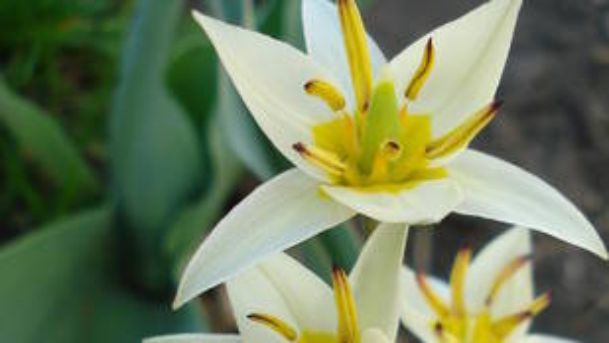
<question>How far is the white petal seen at (261, 231) from me, looking through this camera?
A: 25.8 cm
B: 18.4 cm</question>
<answer>B</answer>
